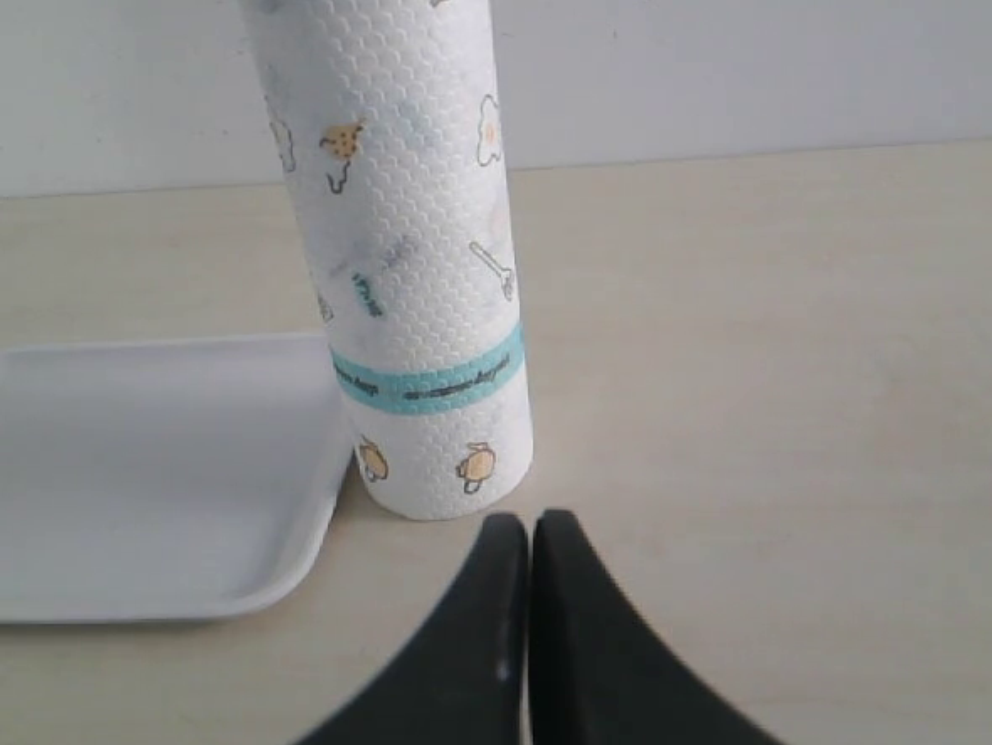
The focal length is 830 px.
Compared with the paper towel roll, is the tray at pixel (174, 470) further right or left in the photo?
Answer:
Left
Does sliding the paper towel roll across to the tray at pixel (174, 470) bring it closer to the camera or take it farther from the camera?
Answer:
Farther
On the screen, which way vertically is the paper towel roll from the tray at pixel (174, 470)? Up or down?
Answer:
Up
